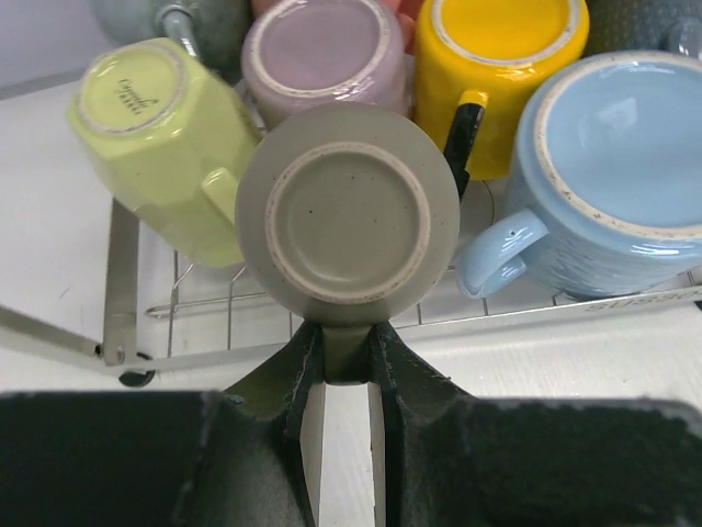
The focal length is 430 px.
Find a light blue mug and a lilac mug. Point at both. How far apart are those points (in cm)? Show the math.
Light blue mug: pixel (603, 211), depth ≈ 16.5 cm
Lilac mug: pixel (318, 52), depth ≈ 20.9 cm
Difference across the image ≈ 14.1 cm
Depth difference = 20.9 - 16.5 = 4.4 cm
Distance = √(difference across the image² + depth difference²) = √(14.1² + 4.4²) = 14.8 cm
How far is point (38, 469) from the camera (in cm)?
3.1
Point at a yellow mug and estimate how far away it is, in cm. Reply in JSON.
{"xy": [169, 136], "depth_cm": 17.1}
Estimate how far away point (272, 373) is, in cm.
9.0
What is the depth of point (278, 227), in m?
0.105
